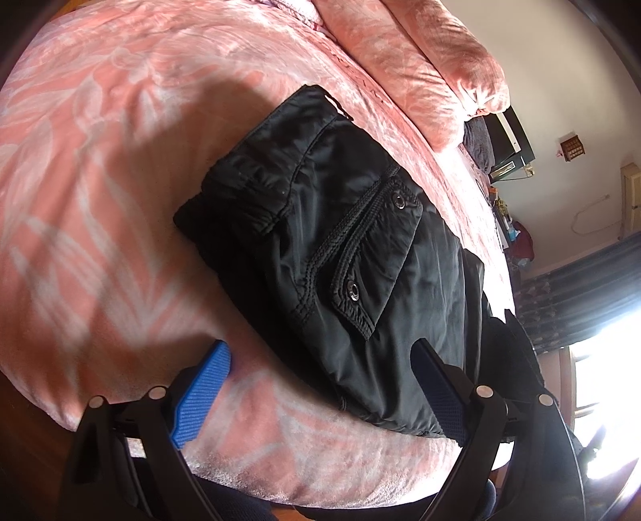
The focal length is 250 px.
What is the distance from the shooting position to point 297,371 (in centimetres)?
12.7

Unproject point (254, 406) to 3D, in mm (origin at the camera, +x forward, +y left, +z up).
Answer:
(108, 33, -68)

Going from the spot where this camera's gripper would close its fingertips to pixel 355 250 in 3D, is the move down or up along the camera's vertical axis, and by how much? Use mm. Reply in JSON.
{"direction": "up", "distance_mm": 48}

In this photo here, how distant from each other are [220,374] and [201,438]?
3.6 cm

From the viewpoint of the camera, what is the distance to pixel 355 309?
12.8 centimetres

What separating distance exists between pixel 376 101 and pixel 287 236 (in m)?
0.459

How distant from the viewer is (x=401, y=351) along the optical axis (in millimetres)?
144

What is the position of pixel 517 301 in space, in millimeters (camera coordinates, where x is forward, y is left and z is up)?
(2155, -2289, -341)

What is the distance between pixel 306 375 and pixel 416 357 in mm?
59

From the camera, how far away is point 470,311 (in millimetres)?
254

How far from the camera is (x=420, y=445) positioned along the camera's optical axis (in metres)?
0.177

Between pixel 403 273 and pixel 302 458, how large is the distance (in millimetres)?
134

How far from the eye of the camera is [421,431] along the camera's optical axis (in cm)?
16.2

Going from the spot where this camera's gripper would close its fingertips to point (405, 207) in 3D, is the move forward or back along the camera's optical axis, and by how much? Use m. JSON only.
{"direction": "forward", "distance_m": 0.039}

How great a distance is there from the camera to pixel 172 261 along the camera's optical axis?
0.105 meters

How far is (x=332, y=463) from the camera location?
0.121 m

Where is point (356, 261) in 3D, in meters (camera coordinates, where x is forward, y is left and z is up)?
(0.141, -0.021, 0.006)

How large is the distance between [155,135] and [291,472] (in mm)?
217

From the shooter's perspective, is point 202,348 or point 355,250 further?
point 355,250

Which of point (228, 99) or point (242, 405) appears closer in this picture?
point (242, 405)

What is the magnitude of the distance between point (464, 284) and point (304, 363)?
230 mm

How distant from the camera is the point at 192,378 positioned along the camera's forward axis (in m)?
0.074

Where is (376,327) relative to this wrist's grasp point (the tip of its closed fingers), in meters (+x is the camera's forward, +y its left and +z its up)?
(0.009, -0.033, 0.002)

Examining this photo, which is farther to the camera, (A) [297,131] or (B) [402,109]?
(B) [402,109]

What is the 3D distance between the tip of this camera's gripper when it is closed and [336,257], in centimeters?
4.4

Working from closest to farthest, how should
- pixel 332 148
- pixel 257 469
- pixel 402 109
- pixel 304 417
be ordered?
pixel 257 469 < pixel 304 417 < pixel 332 148 < pixel 402 109

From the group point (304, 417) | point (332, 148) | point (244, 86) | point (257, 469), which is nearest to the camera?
point (257, 469)
